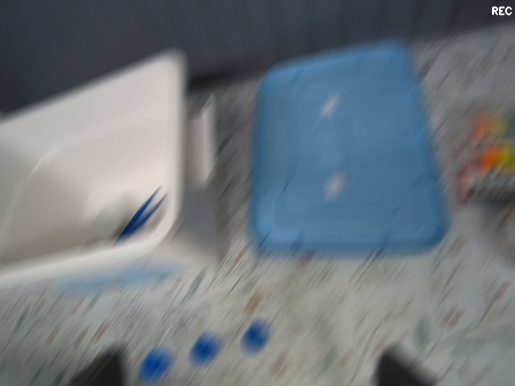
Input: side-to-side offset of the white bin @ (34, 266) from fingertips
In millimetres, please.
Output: Approximately 201 mm to the left.
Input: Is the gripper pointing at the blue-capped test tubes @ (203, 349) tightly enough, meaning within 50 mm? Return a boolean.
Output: False
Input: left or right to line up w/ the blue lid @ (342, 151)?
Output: Right.
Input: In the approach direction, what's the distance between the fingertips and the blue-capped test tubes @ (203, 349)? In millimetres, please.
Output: It's 63 mm.
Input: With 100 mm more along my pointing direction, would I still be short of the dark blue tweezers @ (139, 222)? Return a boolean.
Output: True
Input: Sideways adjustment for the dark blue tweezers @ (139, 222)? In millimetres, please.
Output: For the dark blue tweezers @ (139, 222): 185 mm to the left.
